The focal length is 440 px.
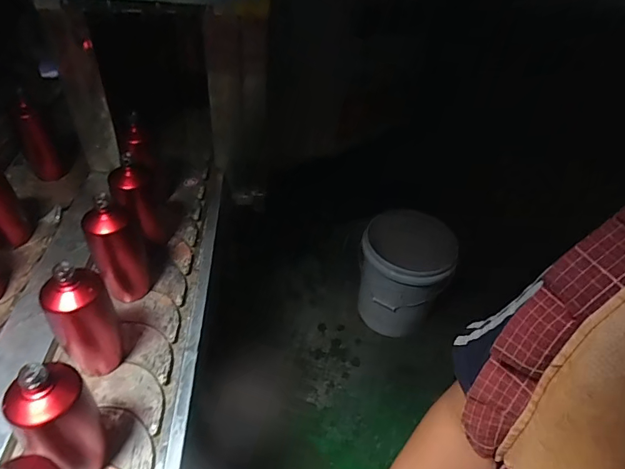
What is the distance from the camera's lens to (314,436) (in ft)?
4.237

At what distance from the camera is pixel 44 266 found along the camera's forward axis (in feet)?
2.664

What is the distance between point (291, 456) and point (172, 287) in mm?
752

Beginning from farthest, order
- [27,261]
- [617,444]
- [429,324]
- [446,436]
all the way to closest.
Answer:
[429,324]
[27,261]
[446,436]
[617,444]

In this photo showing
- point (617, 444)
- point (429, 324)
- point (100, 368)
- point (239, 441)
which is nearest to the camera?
point (617, 444)

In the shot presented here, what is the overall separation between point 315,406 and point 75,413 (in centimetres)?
93.4

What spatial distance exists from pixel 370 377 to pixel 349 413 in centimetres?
15.6

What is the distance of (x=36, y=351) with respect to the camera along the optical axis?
684mm

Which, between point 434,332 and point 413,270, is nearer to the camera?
point 413,270

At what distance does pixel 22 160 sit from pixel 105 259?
0.519m

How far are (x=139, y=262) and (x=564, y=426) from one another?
0.713 metres

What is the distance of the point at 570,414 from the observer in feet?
0.667

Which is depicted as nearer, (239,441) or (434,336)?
(239,441)

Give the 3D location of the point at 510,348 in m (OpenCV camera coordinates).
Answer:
(0.101, 0.058, 0.225)

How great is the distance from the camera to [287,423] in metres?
1.319

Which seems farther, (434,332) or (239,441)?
(434,332)

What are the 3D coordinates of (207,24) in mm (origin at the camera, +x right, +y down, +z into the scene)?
(-198, -397, 834)

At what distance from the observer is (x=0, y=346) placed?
27.09 inches

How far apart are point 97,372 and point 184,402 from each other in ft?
0.511

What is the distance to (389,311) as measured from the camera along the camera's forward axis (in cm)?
146.5

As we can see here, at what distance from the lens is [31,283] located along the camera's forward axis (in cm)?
78.9

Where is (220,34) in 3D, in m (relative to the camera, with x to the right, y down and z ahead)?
(-0.179, -0.389, 0.854)

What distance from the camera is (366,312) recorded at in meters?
1.560
